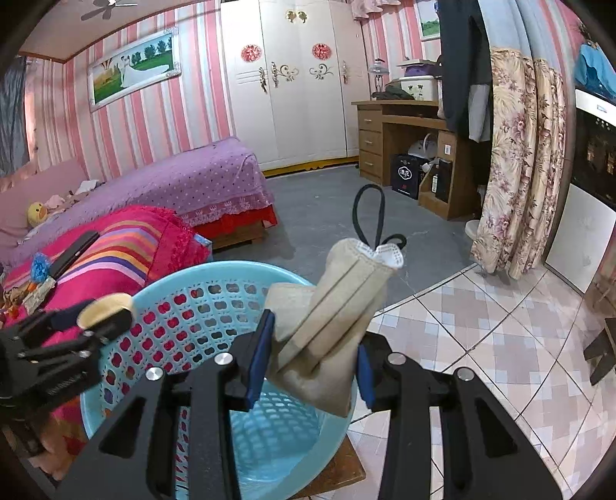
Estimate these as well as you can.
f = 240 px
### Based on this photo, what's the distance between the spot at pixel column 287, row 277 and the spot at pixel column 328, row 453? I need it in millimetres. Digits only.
158

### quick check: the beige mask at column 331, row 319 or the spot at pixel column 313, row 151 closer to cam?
beige mask at column 331, row 319

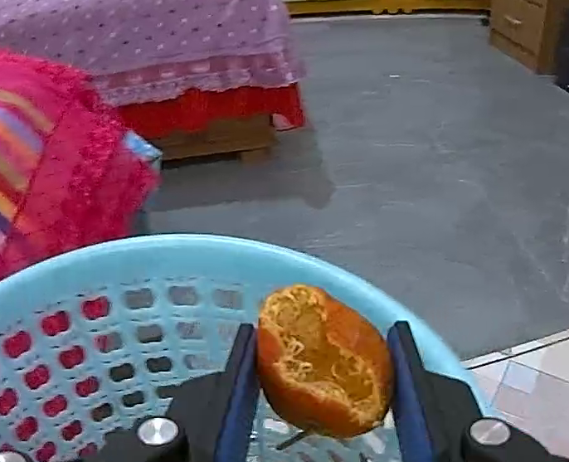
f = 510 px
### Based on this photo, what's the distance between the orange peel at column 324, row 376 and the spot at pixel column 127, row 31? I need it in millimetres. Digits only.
1024

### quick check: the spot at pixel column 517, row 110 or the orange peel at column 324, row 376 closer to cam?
orange peel at column 324, row 376

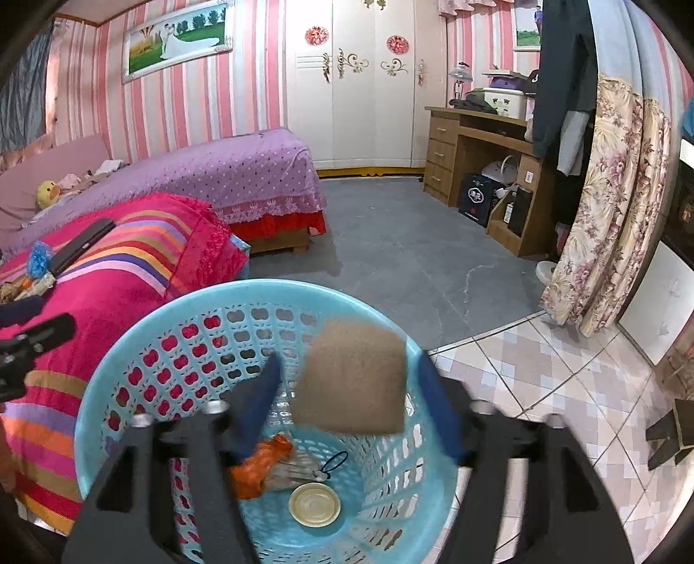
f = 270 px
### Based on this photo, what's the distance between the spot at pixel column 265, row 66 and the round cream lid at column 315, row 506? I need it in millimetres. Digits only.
3168

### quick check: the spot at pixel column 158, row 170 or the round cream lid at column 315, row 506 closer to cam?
round cream lid at column 315, row 506

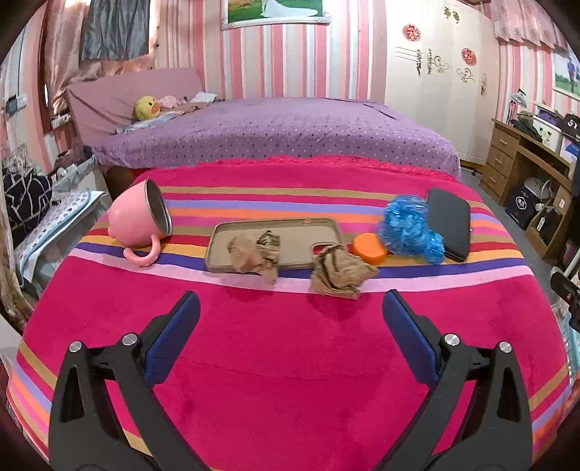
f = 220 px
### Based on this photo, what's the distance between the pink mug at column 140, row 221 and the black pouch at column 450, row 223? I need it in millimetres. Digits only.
387

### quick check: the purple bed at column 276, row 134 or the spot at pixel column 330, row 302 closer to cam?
spot at pixel column 330, row 302

